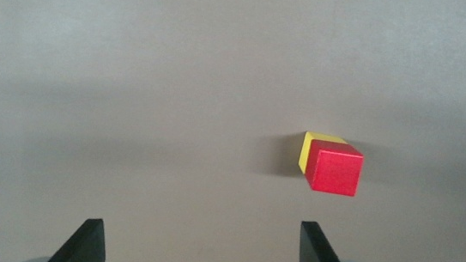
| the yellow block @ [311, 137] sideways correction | 0.123 metres right |
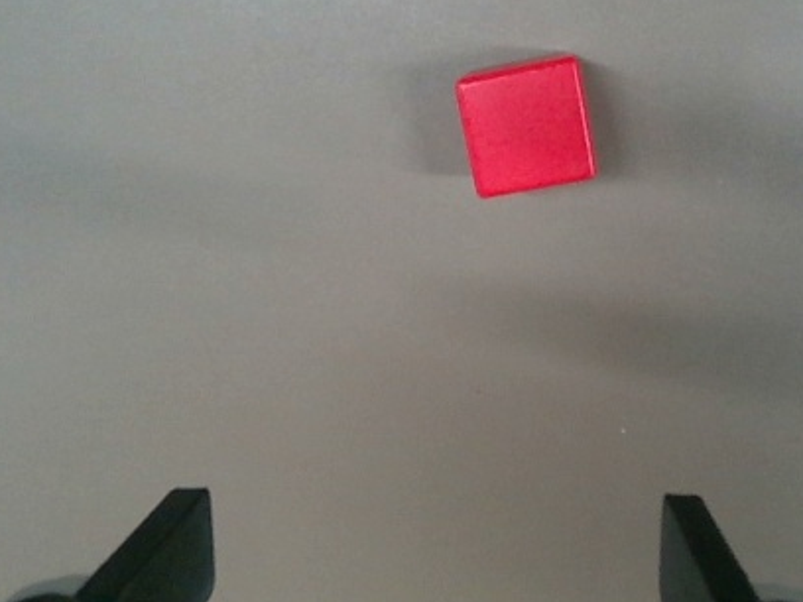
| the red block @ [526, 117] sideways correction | 0.026 metres right |
